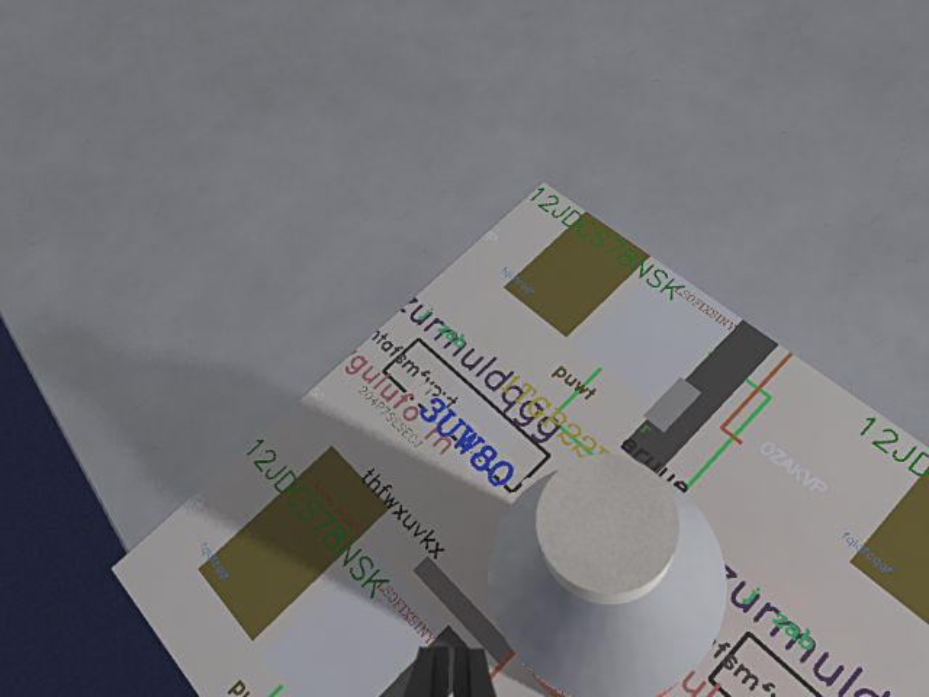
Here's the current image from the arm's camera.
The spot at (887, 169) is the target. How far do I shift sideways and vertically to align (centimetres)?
right by 22.7 and up by 14.8
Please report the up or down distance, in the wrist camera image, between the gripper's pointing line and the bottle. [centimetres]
up by 0.8
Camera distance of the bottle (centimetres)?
16.1
